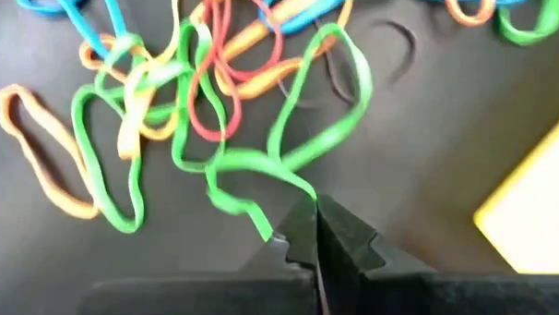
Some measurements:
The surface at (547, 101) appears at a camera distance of 14.9 cm.
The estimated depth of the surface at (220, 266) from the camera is 16.8 cm.
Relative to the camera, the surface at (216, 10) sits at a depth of 14.2 cm.
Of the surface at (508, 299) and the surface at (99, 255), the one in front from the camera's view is the surface at (508, 299).
